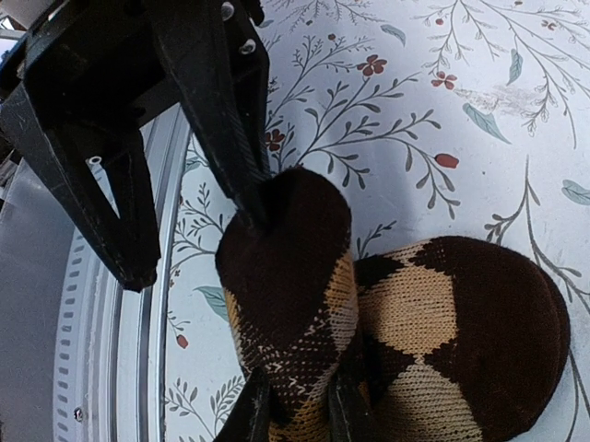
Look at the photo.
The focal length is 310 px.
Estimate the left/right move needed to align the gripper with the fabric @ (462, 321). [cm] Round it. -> right 5
